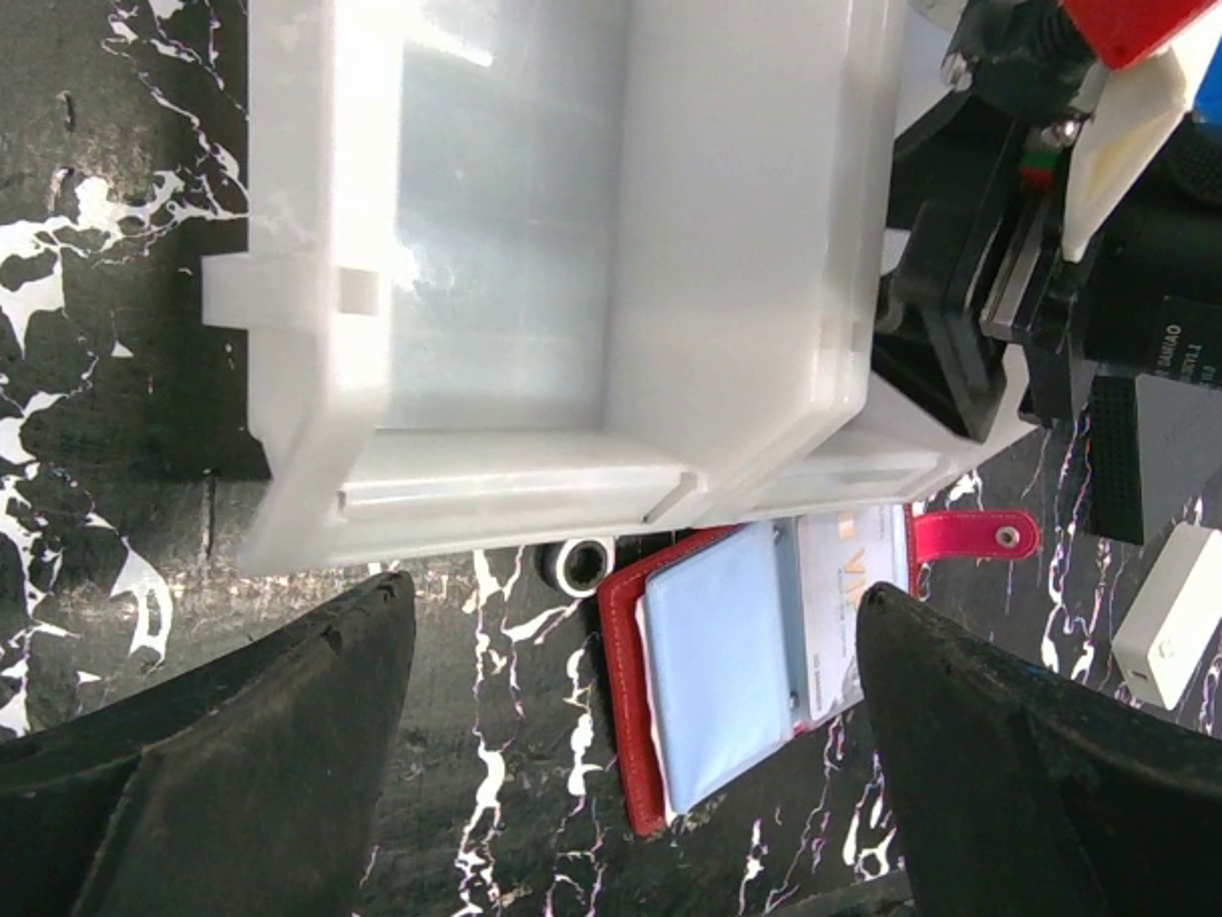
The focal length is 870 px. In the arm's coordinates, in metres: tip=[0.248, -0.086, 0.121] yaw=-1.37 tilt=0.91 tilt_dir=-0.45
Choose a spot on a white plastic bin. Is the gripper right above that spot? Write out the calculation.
White plastic bin: at (545, 290)
Where the gripper would land: (475, 528)
Offset right in the image ≈ 0.049 m
Offset up in the image ≈ 0.053 m
Image right, in the arm's axes = (cos(yaw), sin(yaw)) = (cos(-1.37), sin(-1.37)) = (0.199, -0.980)
Image up, in the arm's axes = (-sin(yaw), cos(yaw)) = (0.980, 0.199)
Move = offset right × image right + offset up × image up = 0.049 × (0.199, -0.980) + 0.053 × (0.980, 0.199) = (0.062, -0.037) m
Goal = tip + move = (0.248, -0.086) + (0.062, -0.037) = (0.310, -0.123) m
Distance to move = √(0.062² + (-0.037)²) = 0.072 m
Lined up (within 0.02 m)? 0.072 ≥ 0.02, so no
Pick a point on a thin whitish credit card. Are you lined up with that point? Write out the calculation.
Thin whitish credit card: at (853, 543)
Where the gripper would land: (475, 528)
Offset right in the image ≈ 0.180 m
Offset up in the image ≈ -0.041 m
Image right, in the arm's axes = (cos(yaw), sin(yaw)) = (cos(-1.37), sin(-1.37)) = (0.199, -0.980)
Image up, in the arm's axes = (-sin(yaw), cos(yaw)) = (0.980, 0.199)
Move = offset right × image right + offset up × image up = 0.180 × (0.199, -0.980) + (-0.041) × (0.980, 0.199) = (-0.004, -0.185) m
Goal = tip + move = (0.248, -0.086) + (-0.004, -0.185) = (0.244, -0.271) m
Distance to move = √((-0.004)² + (-0.185)²) = 0.185 m
Lined up (within 0.02 m)? 0.185 ≥ 0.02, so no
